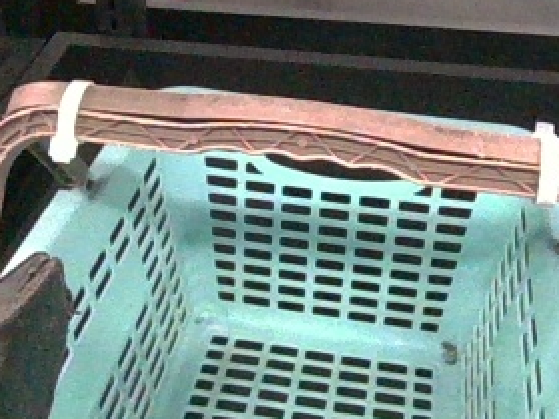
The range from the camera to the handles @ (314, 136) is 314 mm.
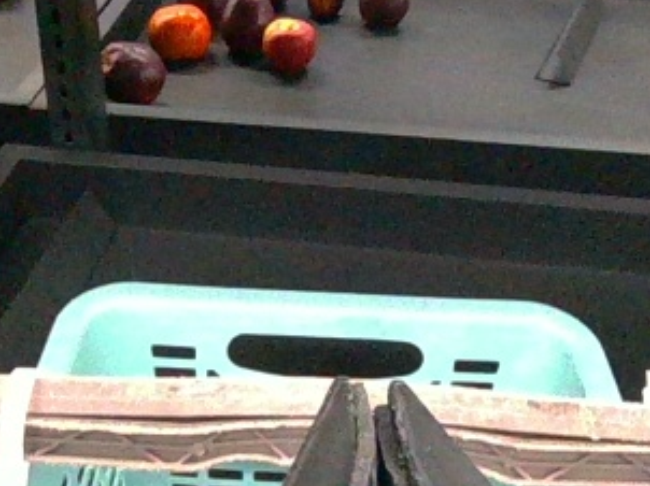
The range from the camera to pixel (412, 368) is 503 mm.
